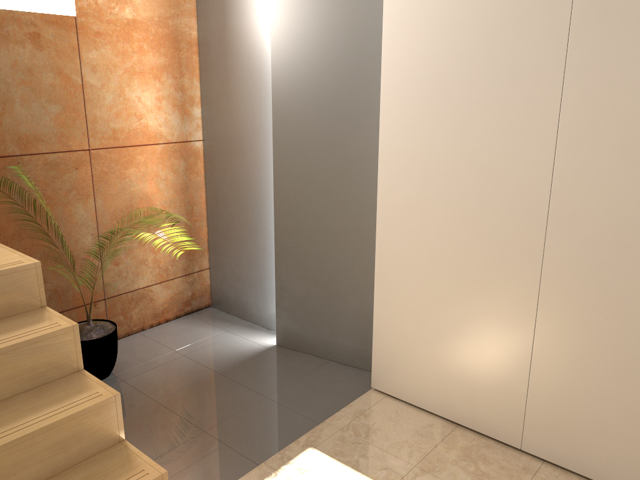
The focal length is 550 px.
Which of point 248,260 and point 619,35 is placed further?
point 248,260

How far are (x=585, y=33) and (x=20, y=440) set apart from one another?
7.38 ft

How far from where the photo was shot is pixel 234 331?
368cm

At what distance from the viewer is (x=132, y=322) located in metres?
3.60

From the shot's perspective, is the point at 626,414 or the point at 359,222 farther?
the point at 359,222

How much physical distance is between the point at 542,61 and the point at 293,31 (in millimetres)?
1377

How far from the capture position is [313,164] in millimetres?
3044

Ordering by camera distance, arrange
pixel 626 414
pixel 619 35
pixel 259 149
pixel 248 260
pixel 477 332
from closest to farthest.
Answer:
pixel 619 35 → pixel 626 414 → pixel 477 332 → pixel 259 149 → pixel 248 260

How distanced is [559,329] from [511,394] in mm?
388

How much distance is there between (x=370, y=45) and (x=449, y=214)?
949 millimetres

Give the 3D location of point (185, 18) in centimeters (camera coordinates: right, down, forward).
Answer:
(-85, -140, 350)

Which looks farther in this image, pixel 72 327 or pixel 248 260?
pixel 248 260

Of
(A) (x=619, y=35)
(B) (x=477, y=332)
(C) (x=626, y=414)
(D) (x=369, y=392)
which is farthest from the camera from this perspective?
(D) (x=369, y=392)

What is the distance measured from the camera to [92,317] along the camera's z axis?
11.1ft

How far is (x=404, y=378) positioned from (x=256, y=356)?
3.25ft

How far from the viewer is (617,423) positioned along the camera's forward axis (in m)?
2.13

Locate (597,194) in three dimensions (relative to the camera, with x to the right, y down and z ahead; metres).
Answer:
(1.01, -0.16, 2.01)

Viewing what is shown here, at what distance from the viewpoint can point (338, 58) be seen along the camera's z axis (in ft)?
9.27

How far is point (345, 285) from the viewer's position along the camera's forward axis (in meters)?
3.12

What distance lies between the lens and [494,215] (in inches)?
89.9

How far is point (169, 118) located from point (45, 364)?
6.67ft

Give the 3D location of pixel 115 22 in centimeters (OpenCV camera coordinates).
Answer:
(-117, -124, 317)

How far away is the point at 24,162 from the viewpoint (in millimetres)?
2925
